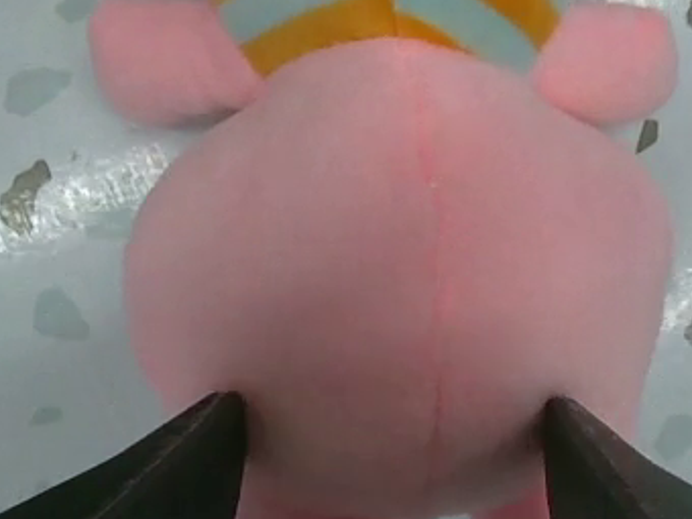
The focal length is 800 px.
Guess how far the point at (210, 432) is from the lens.
12.5 cm
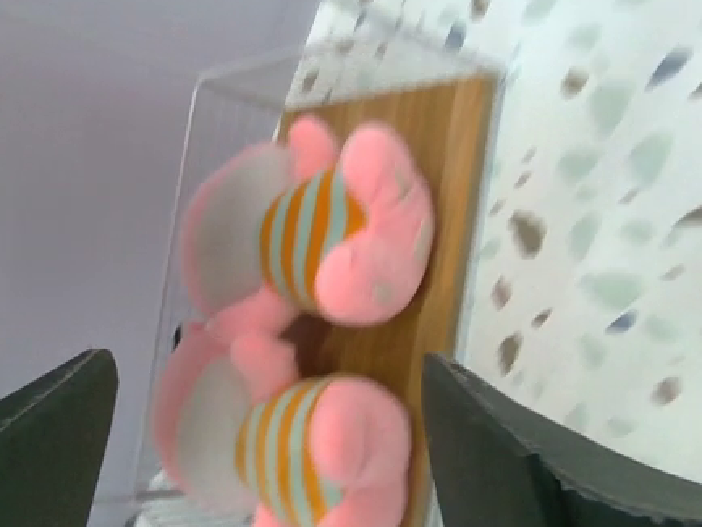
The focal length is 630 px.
Guess how far the point at (248, 335) is from the lens.
33.7 cm
